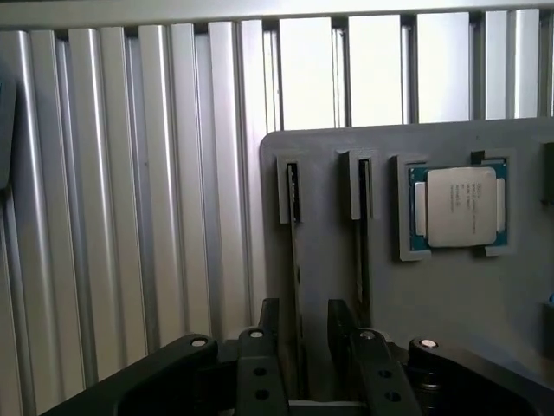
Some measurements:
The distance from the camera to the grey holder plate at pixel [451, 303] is 19.8 centimetres.
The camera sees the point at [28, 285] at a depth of 20.5 centimetres.
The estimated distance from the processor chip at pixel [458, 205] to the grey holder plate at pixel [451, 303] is 6.0 centimetres.
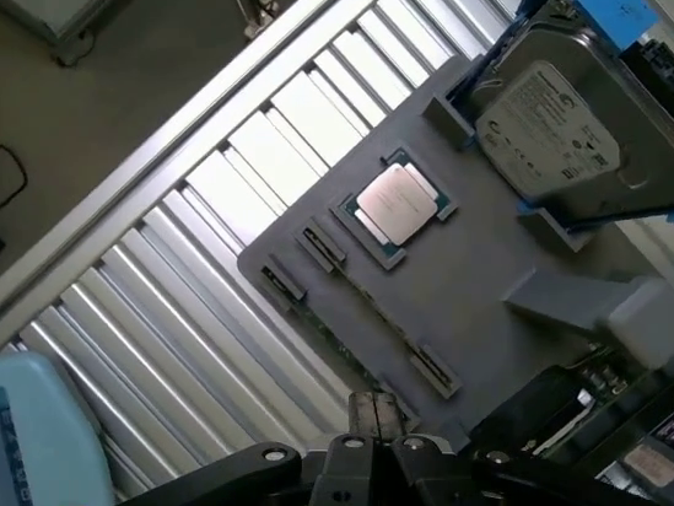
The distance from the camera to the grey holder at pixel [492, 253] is 32.4 centimetres.
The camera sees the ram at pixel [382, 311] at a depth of 32.1 centimetres.
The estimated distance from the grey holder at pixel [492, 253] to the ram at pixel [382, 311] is 8.4 centimetres.
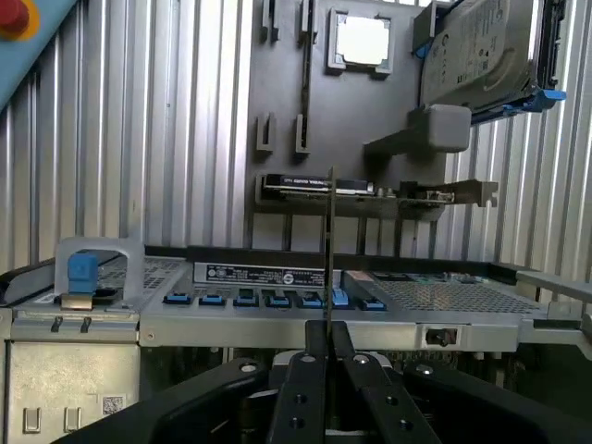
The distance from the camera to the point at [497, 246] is 40.5 centimetres.
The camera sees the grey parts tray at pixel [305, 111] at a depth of 34.8 centimetres.
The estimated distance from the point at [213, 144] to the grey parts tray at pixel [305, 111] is 9.5 centimetres.
